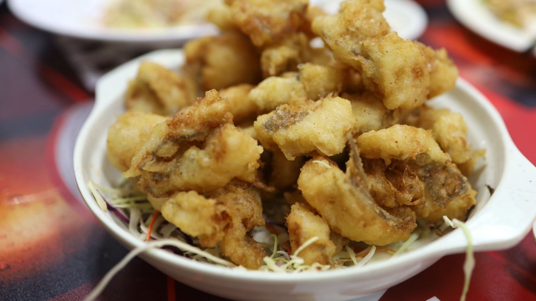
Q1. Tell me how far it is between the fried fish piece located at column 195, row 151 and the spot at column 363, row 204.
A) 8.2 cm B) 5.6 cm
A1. A

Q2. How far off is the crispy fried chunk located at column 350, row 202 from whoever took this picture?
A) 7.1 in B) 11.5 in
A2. B

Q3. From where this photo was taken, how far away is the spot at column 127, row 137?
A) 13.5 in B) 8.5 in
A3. A

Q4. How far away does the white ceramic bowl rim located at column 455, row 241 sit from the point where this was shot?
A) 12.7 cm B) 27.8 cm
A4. B

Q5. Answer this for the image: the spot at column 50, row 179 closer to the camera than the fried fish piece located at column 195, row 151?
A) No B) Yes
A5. A

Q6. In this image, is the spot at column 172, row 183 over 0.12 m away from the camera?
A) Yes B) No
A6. A

